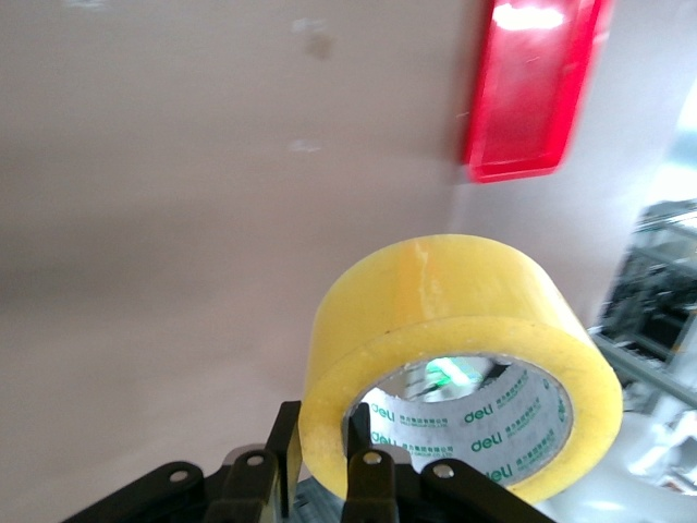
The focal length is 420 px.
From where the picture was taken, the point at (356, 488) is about 10 centimetres away.
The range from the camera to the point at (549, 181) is 87 centimetres.
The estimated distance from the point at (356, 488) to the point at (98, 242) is 44 centimetres.
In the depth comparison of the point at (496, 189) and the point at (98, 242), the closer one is the point at (98, 242).
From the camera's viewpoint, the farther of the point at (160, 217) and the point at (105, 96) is the point at (160, 217).
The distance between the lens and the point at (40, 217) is 40 centimetres.
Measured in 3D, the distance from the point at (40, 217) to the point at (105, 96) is 13 centimetres.
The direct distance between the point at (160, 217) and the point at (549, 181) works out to 75 centimetres.
